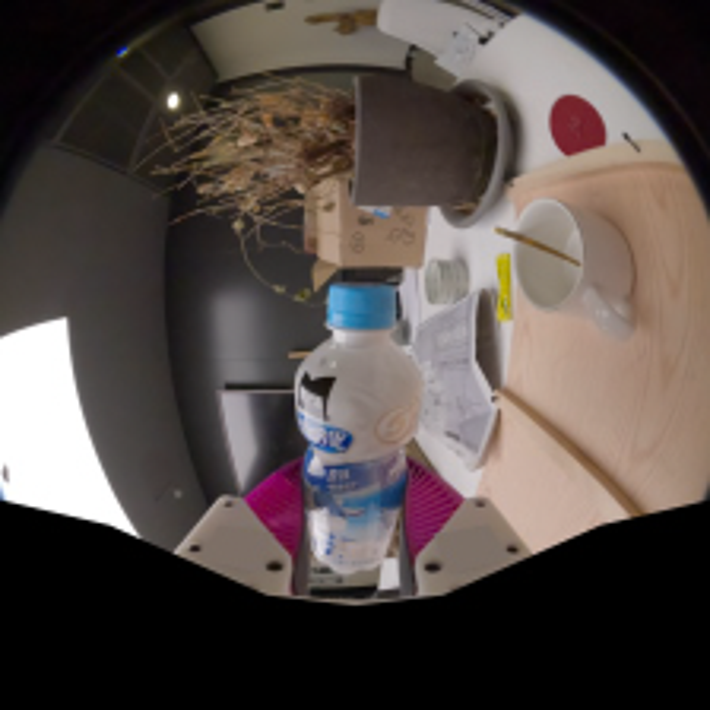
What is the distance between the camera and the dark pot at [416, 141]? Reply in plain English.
Relative to the camera, the dark pot at [416, 141] sits at a depth of 24.2 centimeters.
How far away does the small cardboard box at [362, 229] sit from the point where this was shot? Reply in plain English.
As far as I can tell, the small cardboard box at [362, 229] is 62.2 centimeters from the camera.
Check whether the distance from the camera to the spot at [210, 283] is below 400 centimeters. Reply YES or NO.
YES
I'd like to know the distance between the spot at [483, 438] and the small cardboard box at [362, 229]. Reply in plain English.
The straight-line distance between the spot at [483, 438] and the small cardboard box at [362, 229] is 52.6 centimeters.
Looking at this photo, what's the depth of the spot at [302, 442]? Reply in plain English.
The camera sees the spot at [302, 442] at a depth of 254.8 centimeters.
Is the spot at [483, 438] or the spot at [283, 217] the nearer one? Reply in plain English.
Comparing the spot at [483, 438] with the spot at [283, 217], the nearer to the camera is the spot at [483, 438].
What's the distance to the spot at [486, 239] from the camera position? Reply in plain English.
The spot at [486, 239] sits 36.0 centimeters from the camera.
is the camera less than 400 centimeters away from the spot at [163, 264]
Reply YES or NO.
YES
